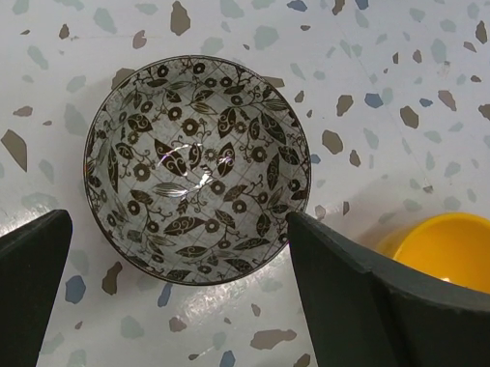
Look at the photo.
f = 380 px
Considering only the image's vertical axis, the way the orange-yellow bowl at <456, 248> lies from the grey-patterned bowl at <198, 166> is down.
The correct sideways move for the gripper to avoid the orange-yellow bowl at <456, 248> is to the left.
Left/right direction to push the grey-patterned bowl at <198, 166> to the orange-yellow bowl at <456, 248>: right.
